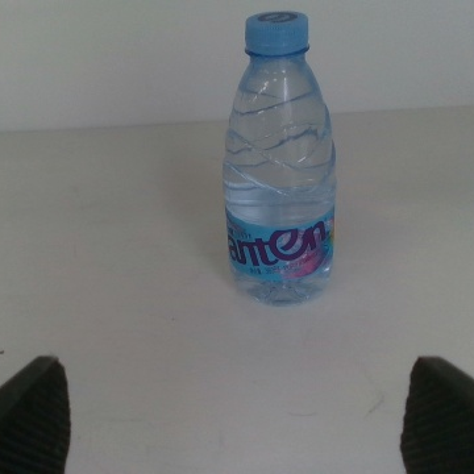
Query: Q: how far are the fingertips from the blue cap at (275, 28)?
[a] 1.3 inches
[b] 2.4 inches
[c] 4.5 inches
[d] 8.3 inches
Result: d
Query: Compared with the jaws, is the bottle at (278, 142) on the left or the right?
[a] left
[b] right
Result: b
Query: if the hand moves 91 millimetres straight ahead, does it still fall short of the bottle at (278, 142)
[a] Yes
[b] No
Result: a
